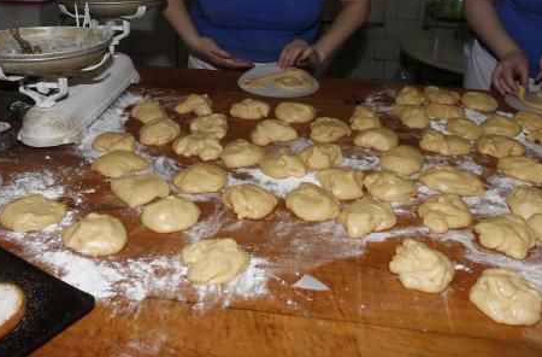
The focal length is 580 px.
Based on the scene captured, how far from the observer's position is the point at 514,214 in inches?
60.4

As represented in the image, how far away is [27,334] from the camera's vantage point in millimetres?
1031

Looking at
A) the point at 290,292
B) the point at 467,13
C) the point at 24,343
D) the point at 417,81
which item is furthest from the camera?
the point at 417,81

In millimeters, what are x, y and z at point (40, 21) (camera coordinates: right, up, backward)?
(-1761, 1199, -4210)

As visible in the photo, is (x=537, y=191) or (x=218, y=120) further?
(x=218, y=120)

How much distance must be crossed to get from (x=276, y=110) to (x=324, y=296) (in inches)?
39.0

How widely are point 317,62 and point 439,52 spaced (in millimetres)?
1500

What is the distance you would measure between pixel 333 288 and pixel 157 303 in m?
0.36

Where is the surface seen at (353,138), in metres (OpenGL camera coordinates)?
(0.27, 0.14, -1.94)

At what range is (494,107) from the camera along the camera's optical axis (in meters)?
2.21

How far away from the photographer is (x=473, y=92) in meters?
2.32

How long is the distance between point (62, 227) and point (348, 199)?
0.74 meters

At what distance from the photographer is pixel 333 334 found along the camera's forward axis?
1.11 m

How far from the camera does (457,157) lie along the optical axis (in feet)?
6.07

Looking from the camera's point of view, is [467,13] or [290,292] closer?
[290,292]

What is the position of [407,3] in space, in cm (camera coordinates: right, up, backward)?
(129, 167, -539)

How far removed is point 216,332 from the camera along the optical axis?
3.60 feet

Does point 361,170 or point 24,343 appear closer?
point 24,343

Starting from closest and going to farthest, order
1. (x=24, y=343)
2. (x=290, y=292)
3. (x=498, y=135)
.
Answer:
(x=24, y=343) → (x=290, y=292) → (x=498, y=135)

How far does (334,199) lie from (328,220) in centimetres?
8

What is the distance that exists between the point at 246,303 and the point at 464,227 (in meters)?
0.62

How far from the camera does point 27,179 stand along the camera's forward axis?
5.09ft

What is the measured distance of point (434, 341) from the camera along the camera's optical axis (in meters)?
1.12
